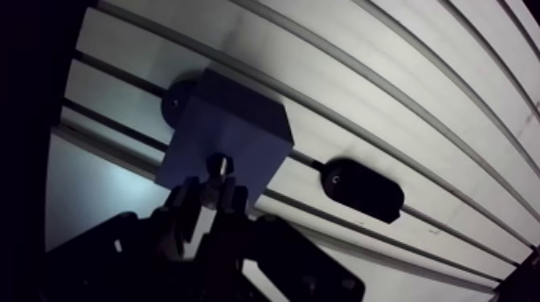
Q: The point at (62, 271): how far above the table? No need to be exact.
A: 0.19 meters
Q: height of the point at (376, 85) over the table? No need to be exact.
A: 0.00 meters
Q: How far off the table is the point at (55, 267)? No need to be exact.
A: 0.19 meters
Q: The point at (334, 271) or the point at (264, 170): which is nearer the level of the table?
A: the point at (264, 170)
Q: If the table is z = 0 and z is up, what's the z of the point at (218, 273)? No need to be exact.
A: 0.19 meters
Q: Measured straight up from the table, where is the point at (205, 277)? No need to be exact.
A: 0.19 meters
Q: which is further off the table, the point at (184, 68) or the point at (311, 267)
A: the point at (311, 267)
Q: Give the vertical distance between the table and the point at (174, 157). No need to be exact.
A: 0.07 meters
